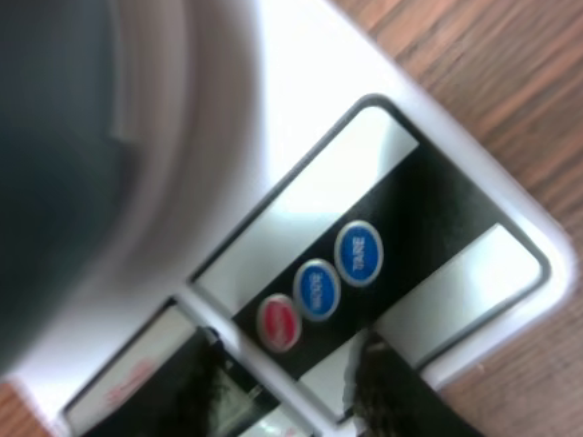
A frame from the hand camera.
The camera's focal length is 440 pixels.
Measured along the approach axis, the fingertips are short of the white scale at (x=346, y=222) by 0.017 metres.
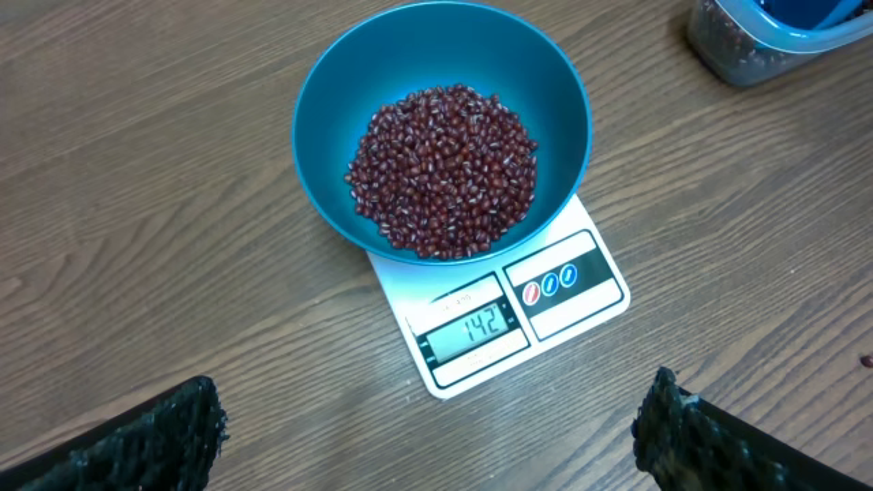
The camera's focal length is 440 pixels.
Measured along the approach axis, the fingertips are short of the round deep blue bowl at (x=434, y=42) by 0.251 metres.
